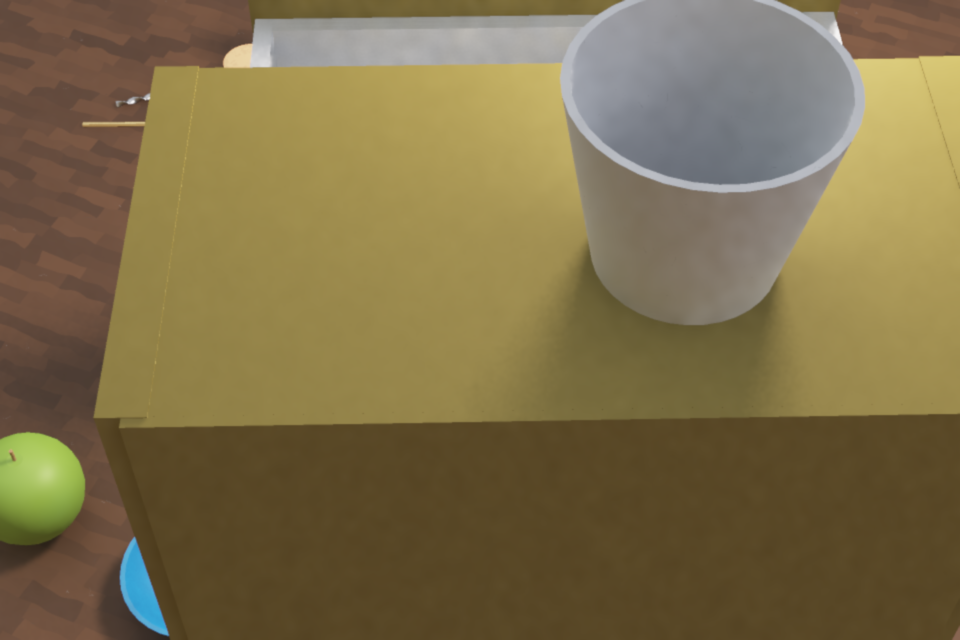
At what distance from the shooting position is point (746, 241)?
442 millimetres

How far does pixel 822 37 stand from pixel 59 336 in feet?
2.525

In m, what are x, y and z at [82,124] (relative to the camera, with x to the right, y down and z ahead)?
(-0.332, -0.163, 1.236)

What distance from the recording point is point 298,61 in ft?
2.164

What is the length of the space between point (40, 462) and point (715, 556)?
0.558 metres

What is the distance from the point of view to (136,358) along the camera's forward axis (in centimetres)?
47.5

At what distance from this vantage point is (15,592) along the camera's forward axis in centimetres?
96.4

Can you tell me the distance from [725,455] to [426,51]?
10.33 inches

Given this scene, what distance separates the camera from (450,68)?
56.4 centimetres

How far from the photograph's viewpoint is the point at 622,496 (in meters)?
0.496

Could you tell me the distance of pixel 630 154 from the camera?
19.90 inches

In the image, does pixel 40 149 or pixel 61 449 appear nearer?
pixel 61 449

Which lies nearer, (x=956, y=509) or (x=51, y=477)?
(x=956, y=509)

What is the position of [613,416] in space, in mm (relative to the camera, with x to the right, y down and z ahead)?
(42, 30, 462)

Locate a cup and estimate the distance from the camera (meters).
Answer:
(707, 127), 0.504 meters

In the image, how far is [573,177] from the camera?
528 mm

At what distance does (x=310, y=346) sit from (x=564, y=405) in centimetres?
8.5

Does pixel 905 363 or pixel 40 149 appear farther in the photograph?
pixel 40 149
